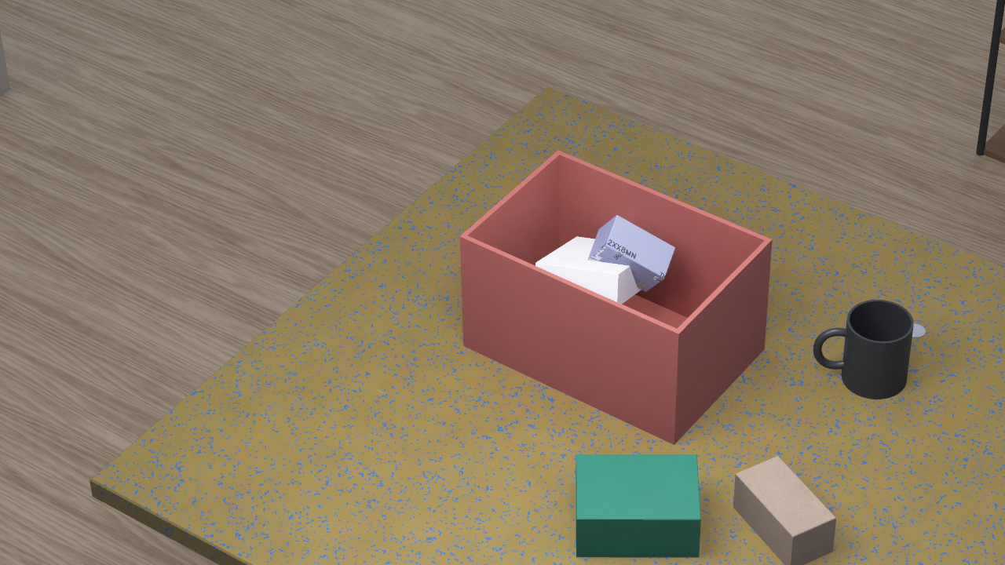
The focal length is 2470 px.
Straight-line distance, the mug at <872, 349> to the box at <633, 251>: 0.30 metres.
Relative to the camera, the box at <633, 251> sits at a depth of 2.86 metres.
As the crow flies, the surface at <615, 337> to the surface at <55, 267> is 1.61 metres.
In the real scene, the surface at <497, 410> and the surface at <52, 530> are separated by 1.05 metres, point to point.
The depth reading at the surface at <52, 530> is 3.67 metres.
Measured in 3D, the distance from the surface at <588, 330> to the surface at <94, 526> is 1.15 metres.
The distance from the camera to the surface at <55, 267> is 4.14 metres.
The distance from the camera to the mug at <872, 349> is 2.84 metres.
